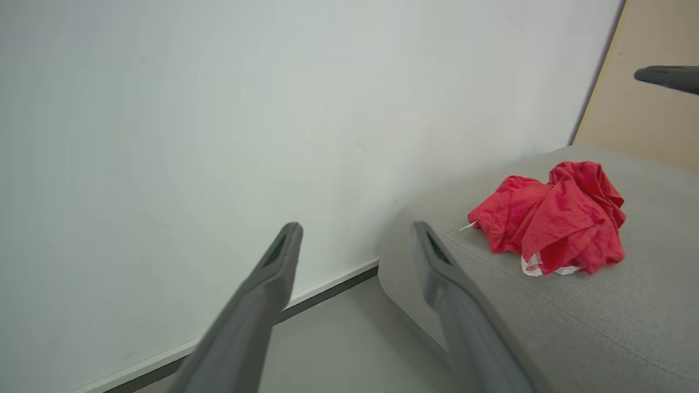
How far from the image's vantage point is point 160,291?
19.68 inches

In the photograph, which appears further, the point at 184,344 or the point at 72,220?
the point at 184,344

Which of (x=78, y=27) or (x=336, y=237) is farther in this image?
(x=336, y=237)

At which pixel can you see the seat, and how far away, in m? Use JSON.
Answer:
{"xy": [600, 328], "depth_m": 0.341}

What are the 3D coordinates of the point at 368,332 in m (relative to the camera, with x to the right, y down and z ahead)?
(0.051, 0.332, 0.706)

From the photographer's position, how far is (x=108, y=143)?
0.37 meters

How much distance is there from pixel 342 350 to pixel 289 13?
718 mm

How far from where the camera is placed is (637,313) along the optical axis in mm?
339

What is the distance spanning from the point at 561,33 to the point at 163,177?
1.31m

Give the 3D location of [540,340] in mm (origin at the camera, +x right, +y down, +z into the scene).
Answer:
(279, 196, 378)

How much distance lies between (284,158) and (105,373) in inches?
22.01

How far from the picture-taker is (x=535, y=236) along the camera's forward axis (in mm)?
392

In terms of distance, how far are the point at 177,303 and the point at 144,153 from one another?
30.9 cm

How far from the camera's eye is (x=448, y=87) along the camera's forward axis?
2.346ft

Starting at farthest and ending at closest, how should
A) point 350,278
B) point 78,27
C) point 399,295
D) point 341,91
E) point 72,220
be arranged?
point 350,278, point 399,295, point 341,91, point 72,220, point 78,27

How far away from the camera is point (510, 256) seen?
17.48 inches

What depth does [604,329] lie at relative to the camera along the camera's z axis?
0.34 metres

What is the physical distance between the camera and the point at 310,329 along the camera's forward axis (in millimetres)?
705
